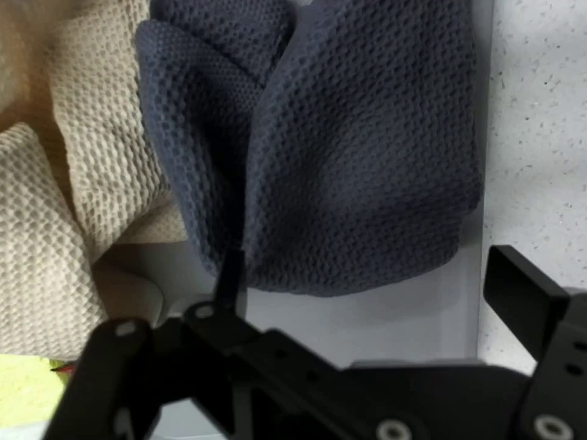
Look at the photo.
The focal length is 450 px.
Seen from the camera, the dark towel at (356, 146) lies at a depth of 21.2 centimetres.
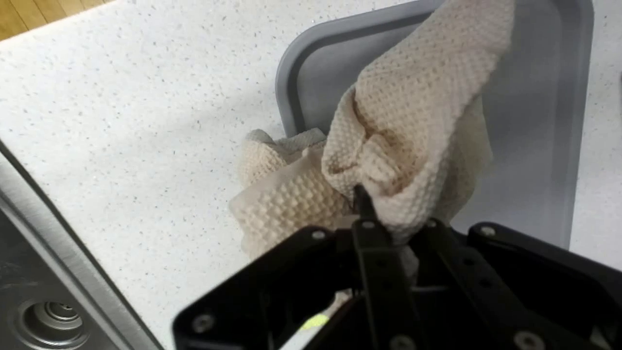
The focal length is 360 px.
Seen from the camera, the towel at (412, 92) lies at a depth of 15.1 centimetres.
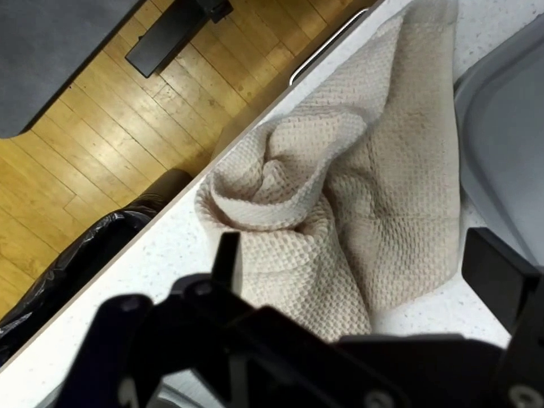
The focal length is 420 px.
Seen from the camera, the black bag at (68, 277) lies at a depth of 74.6 centimetres.
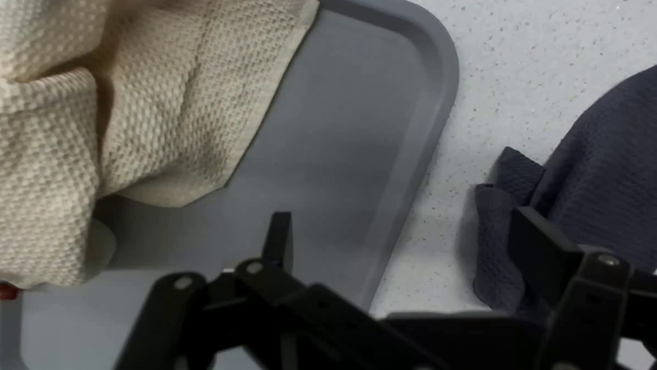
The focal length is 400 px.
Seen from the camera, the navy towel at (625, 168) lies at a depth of 33.6 centimetres.
